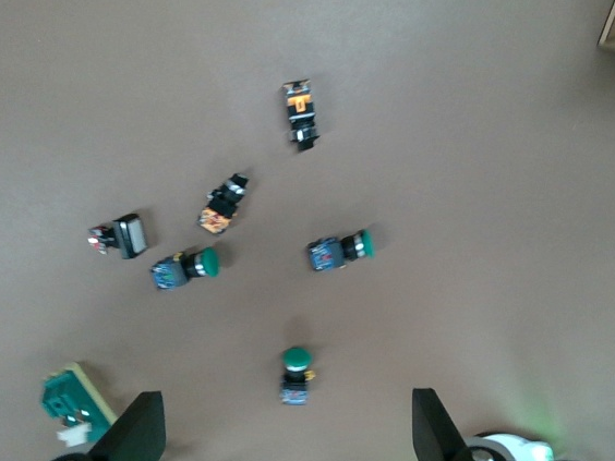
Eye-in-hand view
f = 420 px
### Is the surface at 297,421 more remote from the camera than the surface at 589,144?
Yep

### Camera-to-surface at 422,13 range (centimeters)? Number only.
47.9

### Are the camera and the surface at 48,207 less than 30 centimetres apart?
Nope

